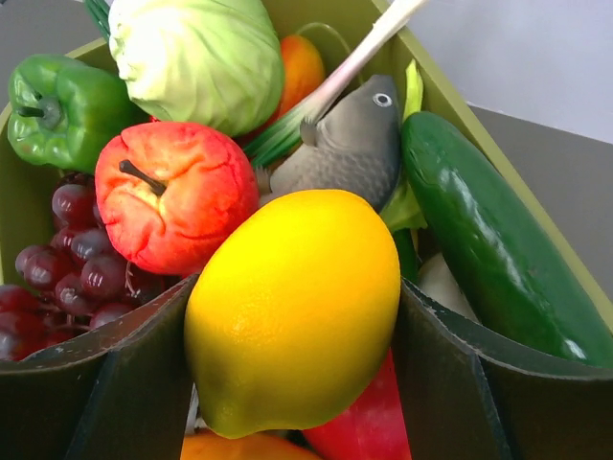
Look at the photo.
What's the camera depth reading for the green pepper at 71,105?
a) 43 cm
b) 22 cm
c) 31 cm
b)
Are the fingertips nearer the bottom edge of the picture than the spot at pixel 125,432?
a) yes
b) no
b)
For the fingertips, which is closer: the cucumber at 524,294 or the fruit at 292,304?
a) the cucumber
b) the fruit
b)
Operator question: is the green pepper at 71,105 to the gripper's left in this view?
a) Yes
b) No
a)
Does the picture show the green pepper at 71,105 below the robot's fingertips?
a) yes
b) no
b)
